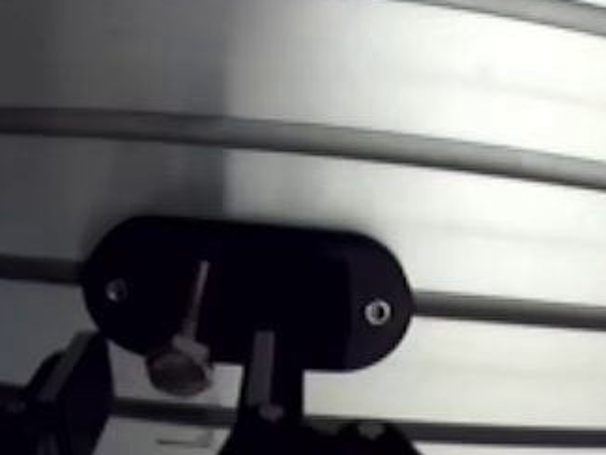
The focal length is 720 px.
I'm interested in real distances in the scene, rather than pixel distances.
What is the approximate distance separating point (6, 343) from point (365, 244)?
0.428ft

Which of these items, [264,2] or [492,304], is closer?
[264,2]

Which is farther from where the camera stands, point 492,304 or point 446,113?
point 492,304

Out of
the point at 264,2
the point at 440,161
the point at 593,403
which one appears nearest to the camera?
the point at 264,2

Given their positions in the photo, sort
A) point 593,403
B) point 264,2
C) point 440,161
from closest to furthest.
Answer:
1. point 264,2
2. point 440,161
3. point 593,403

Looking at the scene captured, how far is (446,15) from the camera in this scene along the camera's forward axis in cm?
20.6

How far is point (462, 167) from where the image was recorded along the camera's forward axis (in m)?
0.22

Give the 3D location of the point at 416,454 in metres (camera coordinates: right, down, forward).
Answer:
(0.019, 0.039, 0.117)

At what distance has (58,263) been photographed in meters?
0.23

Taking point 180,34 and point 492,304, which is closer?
point 180,34

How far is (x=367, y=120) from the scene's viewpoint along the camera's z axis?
0.705ft

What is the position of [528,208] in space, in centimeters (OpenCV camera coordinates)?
(7.3, -0.7, 22.4)

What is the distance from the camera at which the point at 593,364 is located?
9.53 inches

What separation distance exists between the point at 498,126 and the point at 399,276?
0.06 metres

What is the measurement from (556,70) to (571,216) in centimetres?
4.8

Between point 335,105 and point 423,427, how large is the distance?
122mm

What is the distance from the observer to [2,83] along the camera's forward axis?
0.687 ft

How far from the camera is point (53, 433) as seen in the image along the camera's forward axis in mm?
132

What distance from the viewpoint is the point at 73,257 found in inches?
8.95

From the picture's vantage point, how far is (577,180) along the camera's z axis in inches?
8.93

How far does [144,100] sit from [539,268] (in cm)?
13.8

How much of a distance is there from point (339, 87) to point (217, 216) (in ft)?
0.18

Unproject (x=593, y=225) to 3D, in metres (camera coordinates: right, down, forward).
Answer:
(0.097, -0.002, 0.226)
